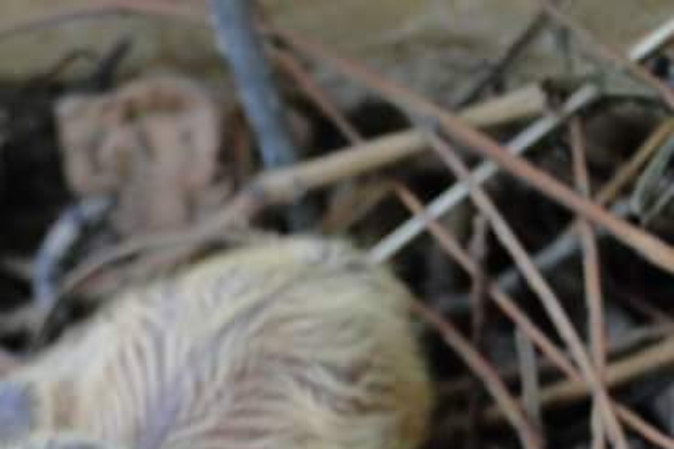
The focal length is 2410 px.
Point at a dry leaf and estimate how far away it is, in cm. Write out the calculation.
Pixel: (147, 151)
Edges: (57, 125), (228, 180)
Size in the image = √((228 - 57)² + (180 - 125)²) = 180 px
True size ≈ 1.3 cm
Distance = focal length · true size / size in the image = 2410 · 1.3 / 180 = 17.4 cm
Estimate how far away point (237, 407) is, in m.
0.156
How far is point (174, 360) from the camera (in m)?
0.158
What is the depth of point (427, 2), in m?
0.171
